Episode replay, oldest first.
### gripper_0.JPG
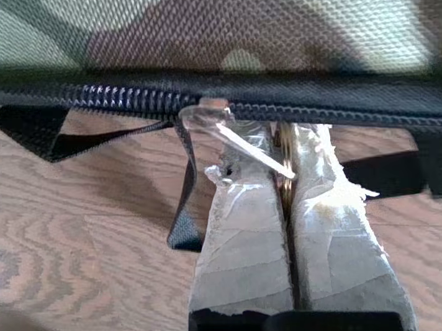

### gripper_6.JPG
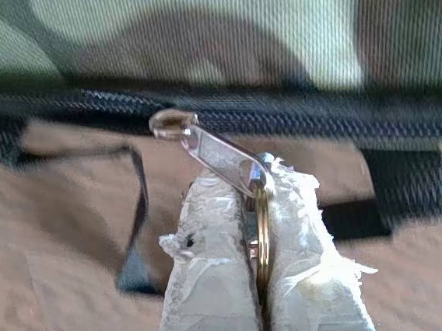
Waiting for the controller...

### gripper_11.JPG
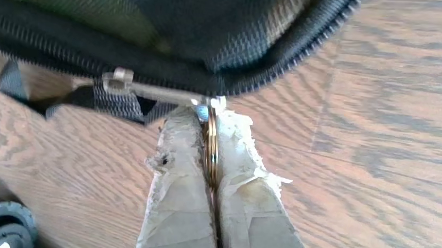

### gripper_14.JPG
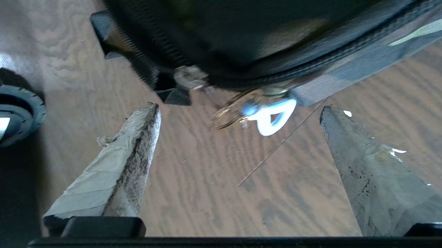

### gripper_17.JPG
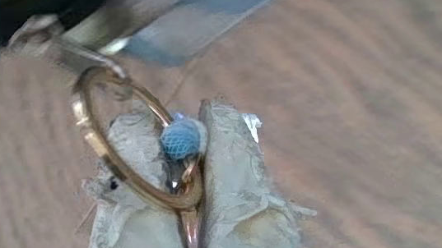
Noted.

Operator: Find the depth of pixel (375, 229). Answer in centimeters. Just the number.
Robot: 26.3
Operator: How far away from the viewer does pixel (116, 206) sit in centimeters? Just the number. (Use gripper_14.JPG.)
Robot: 7.0
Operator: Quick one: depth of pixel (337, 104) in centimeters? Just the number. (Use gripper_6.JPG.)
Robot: 12.1
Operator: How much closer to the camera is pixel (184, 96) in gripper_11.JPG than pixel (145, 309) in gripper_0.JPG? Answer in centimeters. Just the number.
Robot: 26.4
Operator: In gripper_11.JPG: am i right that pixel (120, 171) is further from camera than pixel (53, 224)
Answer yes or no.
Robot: No.
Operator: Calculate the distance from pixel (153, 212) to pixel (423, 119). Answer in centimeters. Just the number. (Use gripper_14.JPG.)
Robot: 30.9
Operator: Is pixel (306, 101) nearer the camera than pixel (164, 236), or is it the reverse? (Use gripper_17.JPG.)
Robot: pixel (164, 236)
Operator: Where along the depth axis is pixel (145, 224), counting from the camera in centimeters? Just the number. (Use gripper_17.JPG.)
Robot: 8.5
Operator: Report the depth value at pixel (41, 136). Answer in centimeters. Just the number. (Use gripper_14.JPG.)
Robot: 41.3
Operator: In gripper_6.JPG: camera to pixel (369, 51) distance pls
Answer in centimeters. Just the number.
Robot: 11.4
